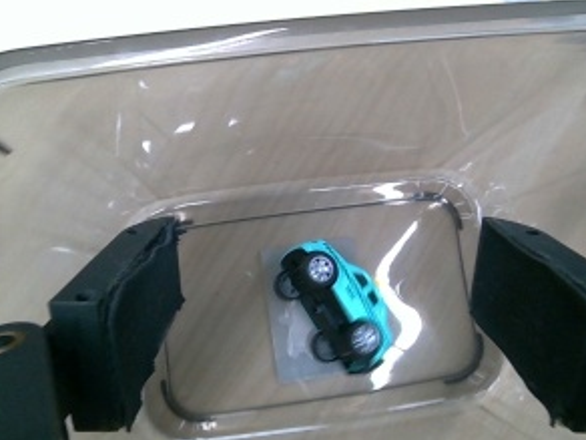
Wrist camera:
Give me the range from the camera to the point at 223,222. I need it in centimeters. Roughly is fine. 24
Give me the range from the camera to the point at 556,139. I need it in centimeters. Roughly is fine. 26
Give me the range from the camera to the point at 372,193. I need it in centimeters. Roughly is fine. 25
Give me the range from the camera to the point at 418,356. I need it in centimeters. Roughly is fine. 24
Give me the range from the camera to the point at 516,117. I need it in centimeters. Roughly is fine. 26
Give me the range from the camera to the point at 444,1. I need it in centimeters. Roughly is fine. 27
